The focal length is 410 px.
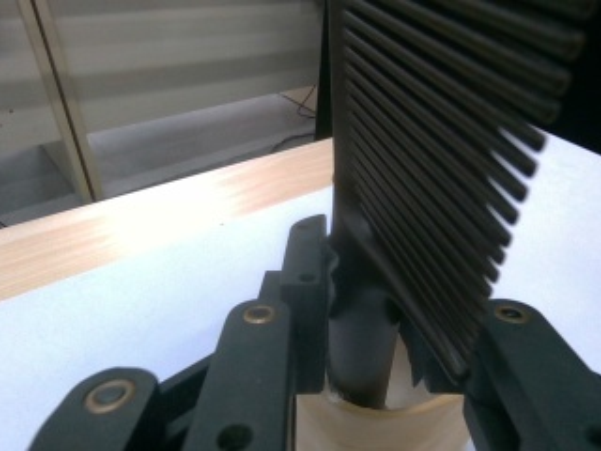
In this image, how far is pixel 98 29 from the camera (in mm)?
1153

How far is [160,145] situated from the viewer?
1.64 metres

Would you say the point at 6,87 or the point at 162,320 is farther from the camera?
the point at 6,87

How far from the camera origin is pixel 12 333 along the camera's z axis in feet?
0.70

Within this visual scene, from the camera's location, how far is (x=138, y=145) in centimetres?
161.8

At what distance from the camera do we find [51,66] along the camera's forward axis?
112.8 centimetres

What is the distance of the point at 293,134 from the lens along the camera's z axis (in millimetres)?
1813

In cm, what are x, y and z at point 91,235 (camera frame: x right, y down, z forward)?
(-15.2, 0.8, 30.4)

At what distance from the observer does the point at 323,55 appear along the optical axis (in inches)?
49.34

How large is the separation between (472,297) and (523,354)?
1.3 cm

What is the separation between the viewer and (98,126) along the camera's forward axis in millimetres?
1293

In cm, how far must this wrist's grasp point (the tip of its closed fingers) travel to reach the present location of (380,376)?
3.5

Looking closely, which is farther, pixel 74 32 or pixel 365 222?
pixel 74 32

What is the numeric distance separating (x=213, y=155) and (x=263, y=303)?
5.289 ft

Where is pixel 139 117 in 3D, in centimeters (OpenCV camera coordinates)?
(-51.9, -35.1, 135.2)

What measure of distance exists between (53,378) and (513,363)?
0.21 m

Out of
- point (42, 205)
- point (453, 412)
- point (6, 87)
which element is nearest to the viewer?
point (453, 412)

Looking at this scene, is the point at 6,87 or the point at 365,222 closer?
the point at 365,222

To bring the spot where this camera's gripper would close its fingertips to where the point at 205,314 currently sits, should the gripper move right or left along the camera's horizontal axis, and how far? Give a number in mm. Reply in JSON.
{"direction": "left", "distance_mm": 68}

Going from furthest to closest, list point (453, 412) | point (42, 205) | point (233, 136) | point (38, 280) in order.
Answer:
point (233, 136) → point (42, 205) → point (38, 280) → point (453, 412)

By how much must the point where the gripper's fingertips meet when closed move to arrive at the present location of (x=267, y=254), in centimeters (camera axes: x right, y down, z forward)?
(-3.7, 1.2, 15.7)

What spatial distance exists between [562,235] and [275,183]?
242 mm

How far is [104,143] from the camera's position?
159.9 cm

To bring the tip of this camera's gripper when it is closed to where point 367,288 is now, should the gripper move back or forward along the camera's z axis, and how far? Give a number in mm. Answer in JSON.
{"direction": "back", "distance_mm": 28}

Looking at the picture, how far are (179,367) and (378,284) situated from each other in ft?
0.50

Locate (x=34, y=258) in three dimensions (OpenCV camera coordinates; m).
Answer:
(-0.179, 0.022, 0.284)

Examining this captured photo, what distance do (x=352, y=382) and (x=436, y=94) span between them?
66 millimetres
